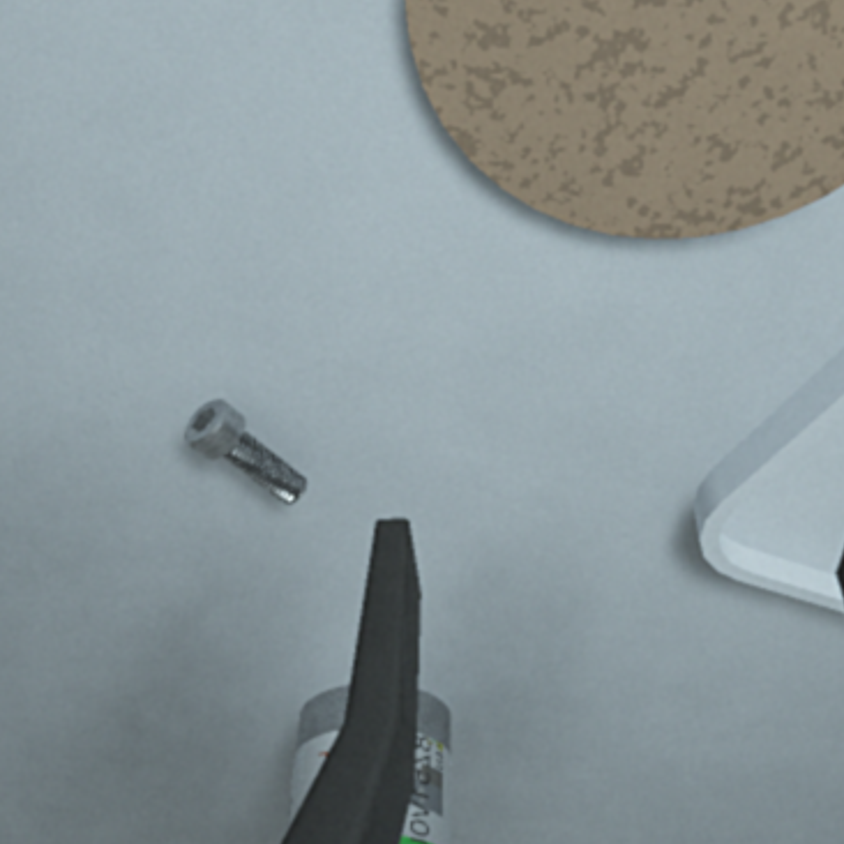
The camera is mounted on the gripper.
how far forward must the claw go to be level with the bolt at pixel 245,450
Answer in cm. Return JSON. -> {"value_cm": 7.5}
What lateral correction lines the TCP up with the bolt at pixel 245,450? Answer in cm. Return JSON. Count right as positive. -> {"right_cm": -7.4}
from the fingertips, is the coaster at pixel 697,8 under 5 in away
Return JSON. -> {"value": true}
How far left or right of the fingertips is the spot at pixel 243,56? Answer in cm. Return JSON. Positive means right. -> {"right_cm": -5.8}
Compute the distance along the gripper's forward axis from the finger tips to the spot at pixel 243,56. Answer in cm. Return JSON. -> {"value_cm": 8.2}
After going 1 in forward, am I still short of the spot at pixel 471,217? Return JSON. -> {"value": true}
